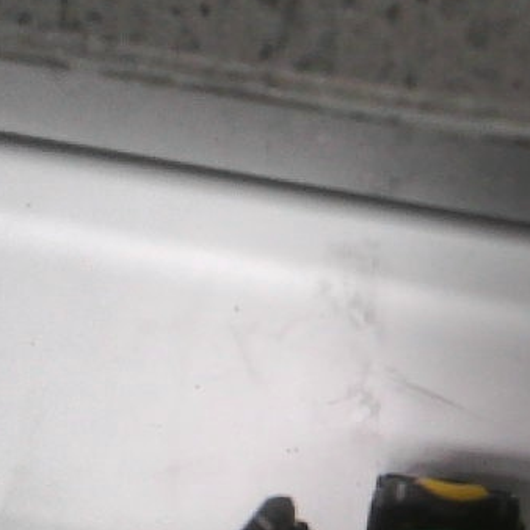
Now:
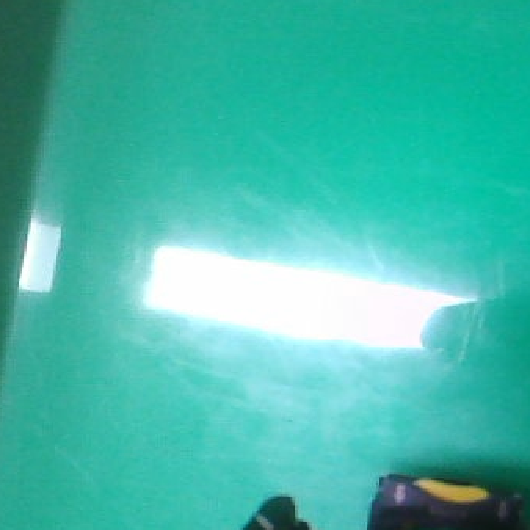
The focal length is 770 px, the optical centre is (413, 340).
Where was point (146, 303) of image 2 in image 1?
out of view
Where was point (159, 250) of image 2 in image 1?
out of view
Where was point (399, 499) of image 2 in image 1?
moved
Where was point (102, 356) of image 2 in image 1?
out of view
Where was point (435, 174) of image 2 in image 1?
out of view
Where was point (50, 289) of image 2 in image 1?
out of view
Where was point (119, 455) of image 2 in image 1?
out of view
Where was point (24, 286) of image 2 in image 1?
out of view
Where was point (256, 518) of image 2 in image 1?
on the gripper
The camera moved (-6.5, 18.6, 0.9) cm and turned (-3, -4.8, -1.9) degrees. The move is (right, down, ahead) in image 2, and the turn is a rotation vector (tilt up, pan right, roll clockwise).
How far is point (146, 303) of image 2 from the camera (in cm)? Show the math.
In image 1: out of view, so can't triangulate
Estimated depth ~ 18.2 cm
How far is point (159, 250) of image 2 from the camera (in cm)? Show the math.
In image 1: out of view, so can't triangulate
Estimated depth ~ 18.2 cm
